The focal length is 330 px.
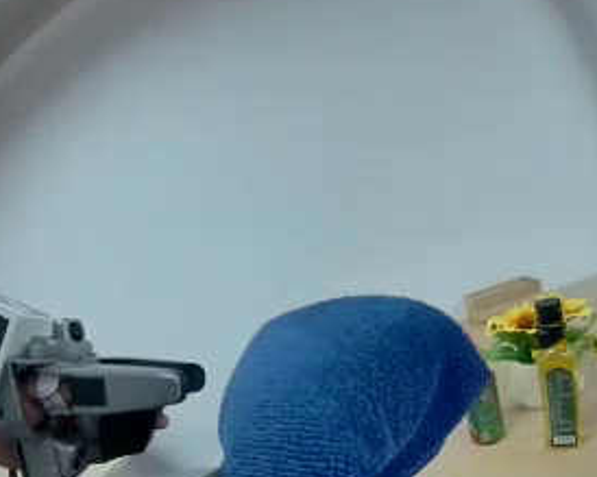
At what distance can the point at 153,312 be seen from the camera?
120.1 cm

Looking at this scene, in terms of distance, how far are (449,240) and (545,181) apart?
40.9cm

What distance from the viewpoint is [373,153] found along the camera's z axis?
109.5 centimetres

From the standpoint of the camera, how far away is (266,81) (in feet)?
3.815

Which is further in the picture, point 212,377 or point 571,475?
point 212,377

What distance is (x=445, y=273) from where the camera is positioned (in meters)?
1.042

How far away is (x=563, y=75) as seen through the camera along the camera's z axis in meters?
1.003

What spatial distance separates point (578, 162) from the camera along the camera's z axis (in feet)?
3.226

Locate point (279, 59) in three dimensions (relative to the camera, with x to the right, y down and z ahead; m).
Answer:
(-0.063, -0.646, 1.160)

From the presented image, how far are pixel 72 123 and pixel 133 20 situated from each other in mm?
518

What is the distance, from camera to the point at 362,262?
1085 millimetres

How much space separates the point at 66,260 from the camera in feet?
4.212

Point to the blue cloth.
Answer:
(321,458)

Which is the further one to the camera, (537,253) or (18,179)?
(18,179)

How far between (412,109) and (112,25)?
1.333 meters

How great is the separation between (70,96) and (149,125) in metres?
0.503

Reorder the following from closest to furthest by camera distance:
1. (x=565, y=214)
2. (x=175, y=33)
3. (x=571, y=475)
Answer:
1. (x=571, y=475)
2. (x=565, y=214)
3. (x=175, y=33)

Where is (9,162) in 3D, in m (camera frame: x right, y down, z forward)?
(-1.443, -0.458, 1.373)
